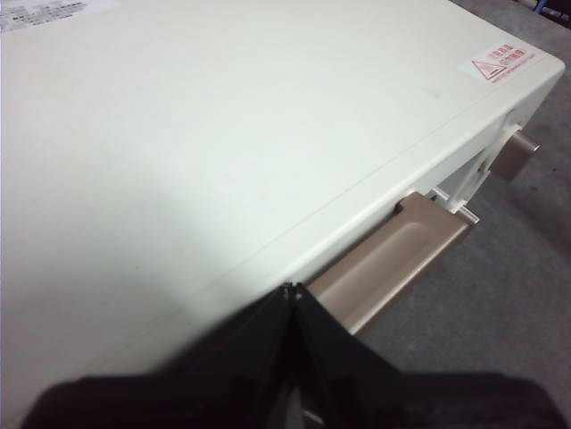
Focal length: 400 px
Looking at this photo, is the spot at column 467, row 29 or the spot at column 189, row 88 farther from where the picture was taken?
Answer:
the spot at column 467, row 29
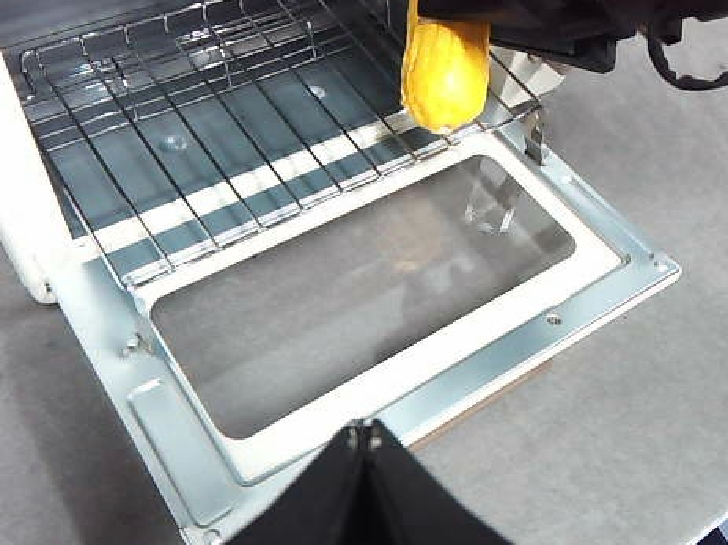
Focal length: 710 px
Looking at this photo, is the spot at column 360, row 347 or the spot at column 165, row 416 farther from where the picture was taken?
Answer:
the spot at column 360, row 347
